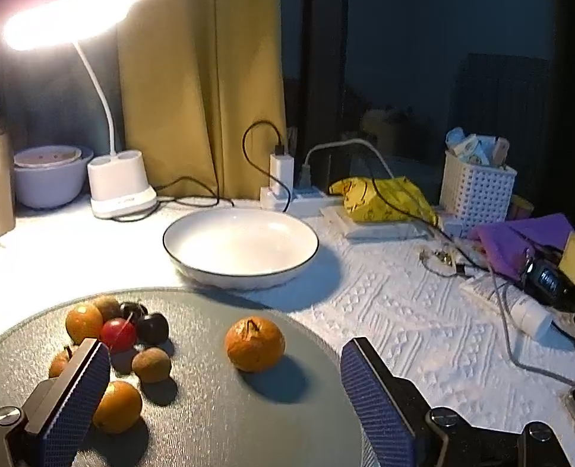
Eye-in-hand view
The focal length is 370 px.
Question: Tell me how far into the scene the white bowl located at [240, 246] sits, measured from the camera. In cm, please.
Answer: I'd say 44.3 cm.

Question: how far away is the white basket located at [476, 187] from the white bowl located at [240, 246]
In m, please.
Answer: Around 0.353 m.

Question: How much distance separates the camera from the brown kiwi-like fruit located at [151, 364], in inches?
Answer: Around 9.1 in.

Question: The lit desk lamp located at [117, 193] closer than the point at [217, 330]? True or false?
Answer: False.

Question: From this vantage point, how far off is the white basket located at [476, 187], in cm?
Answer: Depth: 49.1 cm.

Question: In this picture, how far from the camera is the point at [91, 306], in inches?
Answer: The camera is 10.4 in from the point at [91, 306].

